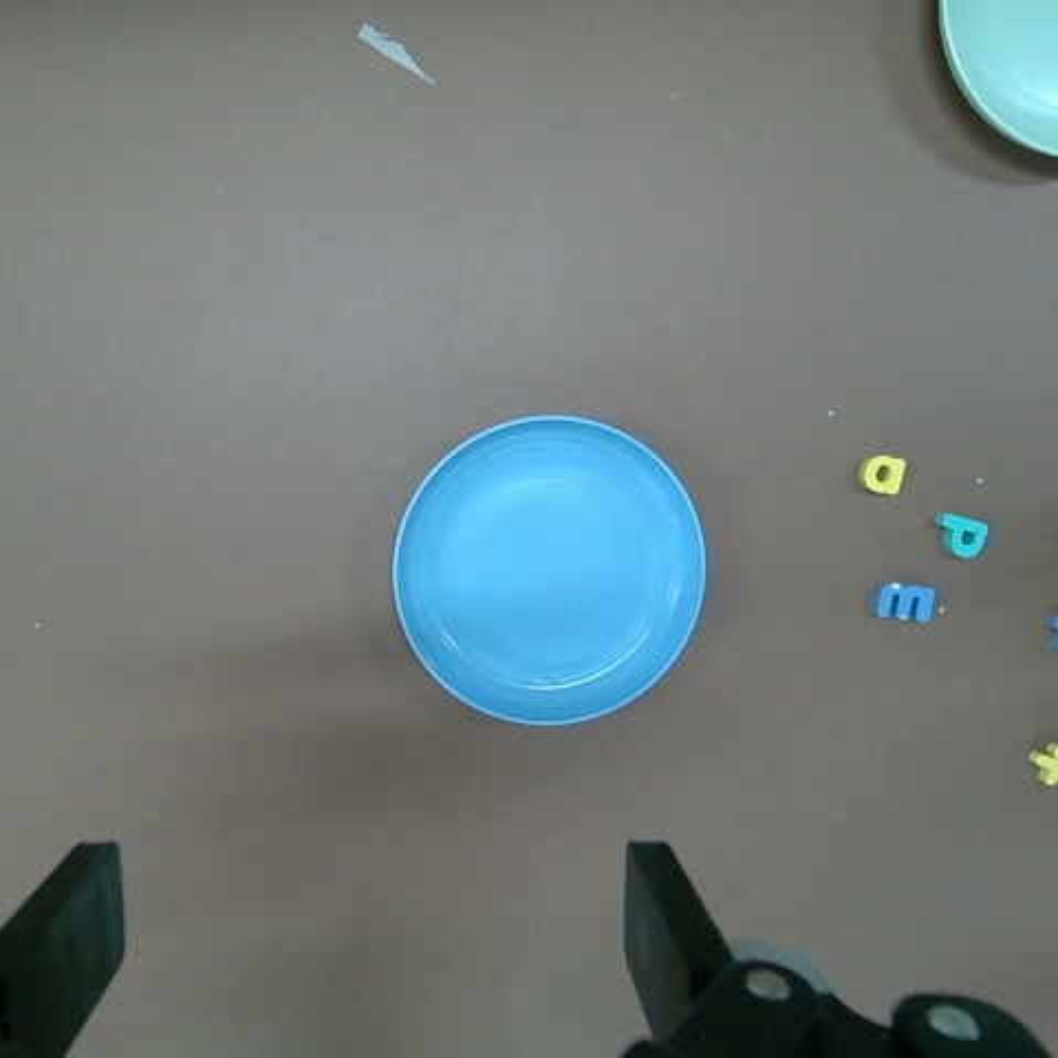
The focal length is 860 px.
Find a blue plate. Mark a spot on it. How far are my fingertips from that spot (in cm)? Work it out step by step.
Where the fingertips would meet: pixel (376, 861), depth: about 16.4 cm
Blue plate: pixel (547, 552), depth: about 55.3 cm
Forward = object depth - fingertip depth = 55.3 - 16.4 = 38.9 cm
Right of the fingertips: about 8.6 cm
Down from the fingertips: about -5.4 cm
Straight-line distance = sqrt(forward^2 + right^2 + down^2) = sqrt(38.9^2 + 8.6^2 + (-5.4)^2) = 40.2 cm
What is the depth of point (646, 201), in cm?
53.2
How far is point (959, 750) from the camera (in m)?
0.578
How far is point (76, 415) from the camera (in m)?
0.543
